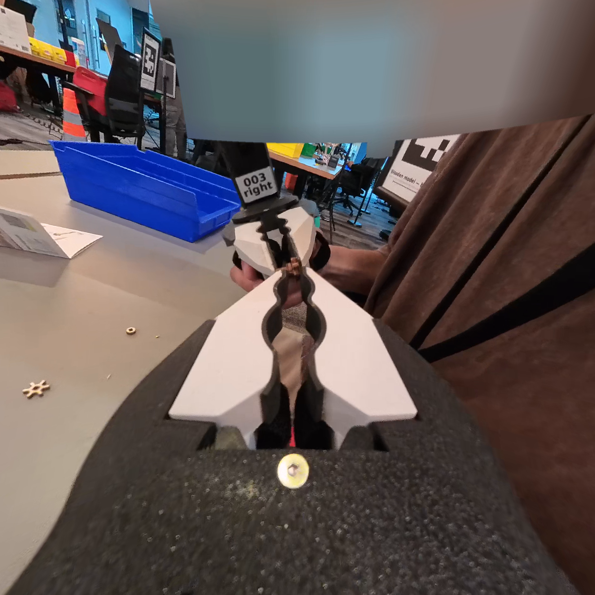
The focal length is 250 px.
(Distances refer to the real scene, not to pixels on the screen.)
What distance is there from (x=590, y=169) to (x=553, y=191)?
0.014m

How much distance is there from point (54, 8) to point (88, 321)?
7.016 meters

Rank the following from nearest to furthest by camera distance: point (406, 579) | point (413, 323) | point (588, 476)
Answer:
1. point (406, 579)
2. point (588, 476)
3. point (413, 323)

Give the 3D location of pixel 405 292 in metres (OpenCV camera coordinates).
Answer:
(0.105, -0.005, 0.241)

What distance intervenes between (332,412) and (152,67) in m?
2.397

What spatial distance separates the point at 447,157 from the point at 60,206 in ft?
2.108

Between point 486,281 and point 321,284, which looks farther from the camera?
point 486,281

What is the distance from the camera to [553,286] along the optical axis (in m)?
0.124

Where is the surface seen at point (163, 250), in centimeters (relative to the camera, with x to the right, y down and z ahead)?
(-24.3, -8.5, 45.3)

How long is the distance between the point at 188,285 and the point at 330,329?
348 millimetres

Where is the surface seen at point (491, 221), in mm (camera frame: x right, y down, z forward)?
(130, -51, 168)

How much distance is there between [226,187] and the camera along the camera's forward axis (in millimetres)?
634

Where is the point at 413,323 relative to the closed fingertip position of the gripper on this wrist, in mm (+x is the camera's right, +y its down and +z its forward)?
(108, 39, 79)

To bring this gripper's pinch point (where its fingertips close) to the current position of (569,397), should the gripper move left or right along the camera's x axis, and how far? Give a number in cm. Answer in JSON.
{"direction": "right", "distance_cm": 13.2}

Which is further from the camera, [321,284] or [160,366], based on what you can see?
[321,284]

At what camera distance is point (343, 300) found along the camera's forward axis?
10.7cm

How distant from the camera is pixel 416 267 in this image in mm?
229

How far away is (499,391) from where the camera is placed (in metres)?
0.146

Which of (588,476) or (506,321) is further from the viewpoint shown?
(506,321)

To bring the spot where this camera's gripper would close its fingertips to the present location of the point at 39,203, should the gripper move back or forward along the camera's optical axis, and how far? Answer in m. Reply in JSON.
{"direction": "forward", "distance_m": 0.305}

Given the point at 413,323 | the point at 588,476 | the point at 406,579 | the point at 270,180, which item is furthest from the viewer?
the point at 270,180

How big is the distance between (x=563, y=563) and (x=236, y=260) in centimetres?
28.0

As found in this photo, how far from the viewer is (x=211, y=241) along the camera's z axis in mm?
538

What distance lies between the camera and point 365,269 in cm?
37.4

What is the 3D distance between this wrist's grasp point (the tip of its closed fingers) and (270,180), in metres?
0.162

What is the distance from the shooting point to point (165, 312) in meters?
0.327

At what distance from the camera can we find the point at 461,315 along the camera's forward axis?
17.6 centimetres
